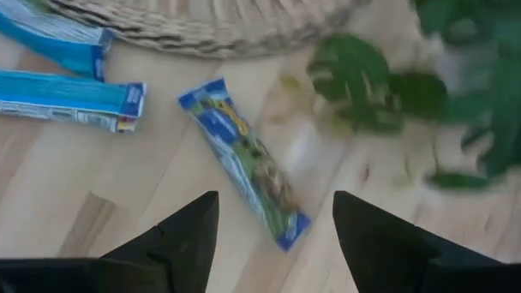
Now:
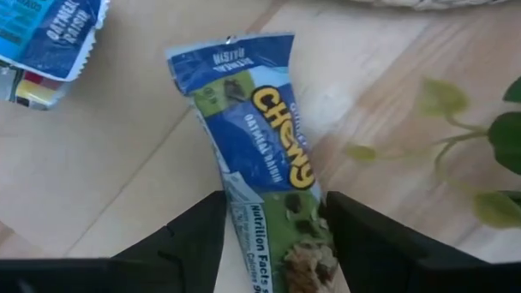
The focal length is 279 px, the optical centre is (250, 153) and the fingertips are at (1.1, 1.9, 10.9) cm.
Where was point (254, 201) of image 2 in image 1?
[230, 153]
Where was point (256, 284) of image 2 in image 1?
[247, 190]
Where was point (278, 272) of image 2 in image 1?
[253, 181]
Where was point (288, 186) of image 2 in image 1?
[240, 136]
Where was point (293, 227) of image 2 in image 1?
[251, 156]
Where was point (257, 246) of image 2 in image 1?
[239, 174]
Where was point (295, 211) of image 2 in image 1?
[248, 147]
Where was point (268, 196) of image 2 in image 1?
[234, 146]
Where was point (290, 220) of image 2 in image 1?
[249, 153]
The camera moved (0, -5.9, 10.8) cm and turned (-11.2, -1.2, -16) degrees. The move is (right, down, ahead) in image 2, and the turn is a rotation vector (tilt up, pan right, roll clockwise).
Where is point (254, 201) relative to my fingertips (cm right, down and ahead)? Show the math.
Match in image 1: (230, 153)
Lens distortion: small
Without the rotation = (230, 153) rotated by (11.2, 1.2, 16) degrees = (244, 94)
Disparity in y = 94 - 201 = -107 px
Pixels from centre = 94 - 153 = -59 px
Depth = (focal length * move down - pixels from centre * move ahead) / disparity = (279 * (-5.9) - (-59) * 10.8) / (-107) = (-1646.1 - (-637.2)) / (-107) = -1008.9 / (-107) = 9.4 cm
Right of the camera = (x - centre x) * depth / focal length = (254 - 250) * 9.4 / 279 = 0.1 cm
Down from the camera = (y - centre y) * depth / focal length = (201 - 153) * 9.4 / 279 = 1.6 cm
Offset = (right, down, depth) - fingertips = (0.1, 1.6, 9.4) - (1.1, 1.9, 10.9) = (-1.0, -0.3, -1.5) cm
If I closed now, would that point be between the fingertips? yes
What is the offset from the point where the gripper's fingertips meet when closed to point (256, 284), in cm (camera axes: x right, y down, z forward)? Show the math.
Match in image 1: (247, 190)
Lens distortion: small
Without the rotation = (247, 190) rotated by (11.2, 1.2, 16) degrees = (250, 134)
Disparity in y = 134 - 284 = -150 px
Pixels from centre = 134 - 153 = -19 px
Depth = (focal length * move down - pixels from centre * move ahead) / disparity = (279 * (-5.9) - (-19) * 10.8) / (-150) = (-1646.1 - (-205.2)) / (-150) = -1440.9 / (-150) = 9.6 cm
Right of the camera = (x - centre x) * depth / focal length = (256 - 250) * 9.6 / 279 = 0.2 cm
Down from the camera = (y - centre y) * depth / focal length = (284 - 153) * 9.6 / 279 = 4.5 cm
Offset = (right, down, depth) - fingertips = (0.2, 4.5, 9.6) - (1.1, 1.9, 10.9) = (-0.9, 2.6, -1.3) cm
If I closed now, would that point be between the fingertips? no
